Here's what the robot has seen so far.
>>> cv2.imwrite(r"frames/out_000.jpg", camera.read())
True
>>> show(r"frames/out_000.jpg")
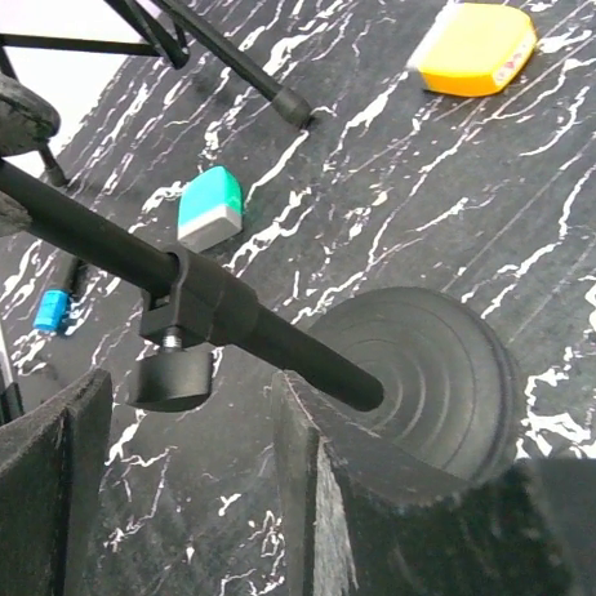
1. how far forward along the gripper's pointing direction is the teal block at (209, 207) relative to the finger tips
About 21.3 cm.
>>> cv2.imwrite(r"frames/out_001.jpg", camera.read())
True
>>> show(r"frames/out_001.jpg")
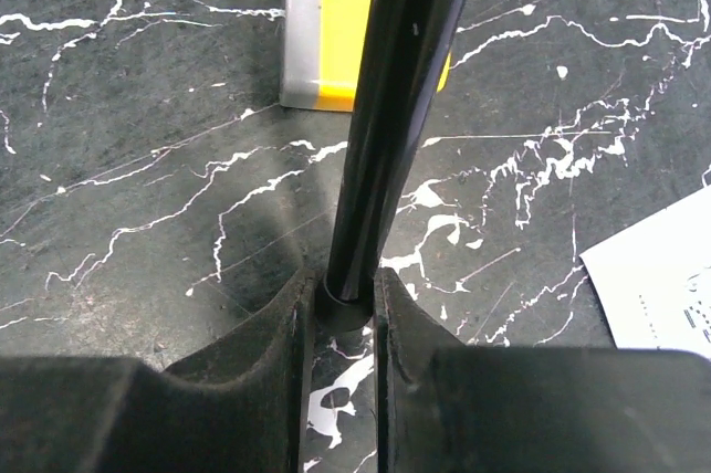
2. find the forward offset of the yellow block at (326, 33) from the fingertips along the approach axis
Around 4.9 cm to go.
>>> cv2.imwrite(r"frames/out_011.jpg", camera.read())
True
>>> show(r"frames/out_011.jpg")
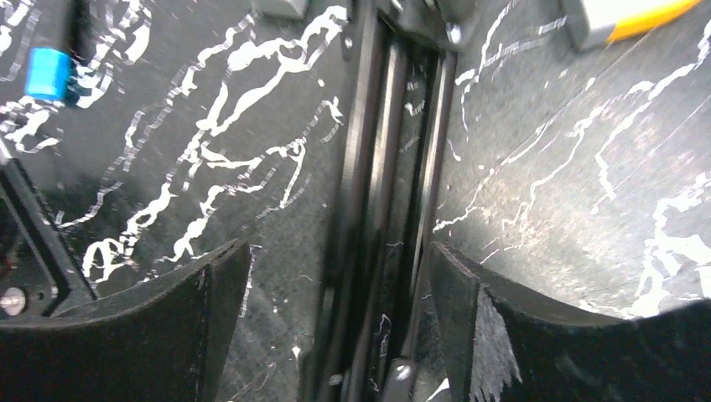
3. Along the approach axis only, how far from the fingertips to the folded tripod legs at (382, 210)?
Estimated 3.2 cm.
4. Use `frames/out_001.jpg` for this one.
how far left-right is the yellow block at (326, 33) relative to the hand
Close to 0.4 cm left.
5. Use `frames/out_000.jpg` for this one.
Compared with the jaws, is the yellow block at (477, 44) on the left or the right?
Going by the photo, right.
